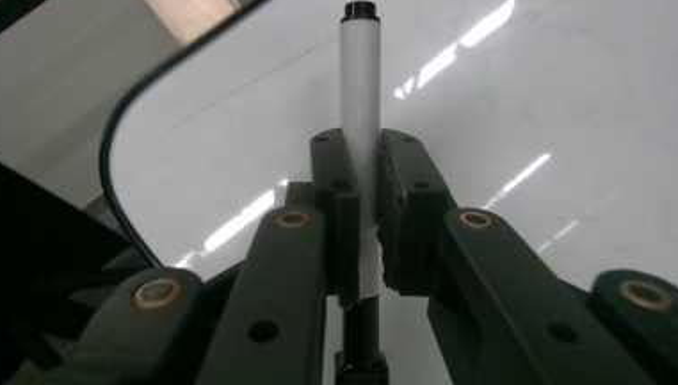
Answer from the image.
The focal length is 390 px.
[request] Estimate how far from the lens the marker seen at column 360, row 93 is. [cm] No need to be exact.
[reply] Roughly 10 cm from the viewpoint.
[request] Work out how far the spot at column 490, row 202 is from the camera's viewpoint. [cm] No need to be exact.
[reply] 12 cm from the camera.
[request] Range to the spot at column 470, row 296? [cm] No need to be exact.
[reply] The spot at column 470, row 296 sits about 6 cm away.
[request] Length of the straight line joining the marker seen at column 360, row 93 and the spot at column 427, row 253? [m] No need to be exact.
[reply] It comes to 0.04 m.
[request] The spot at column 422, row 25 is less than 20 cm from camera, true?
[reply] Yes.
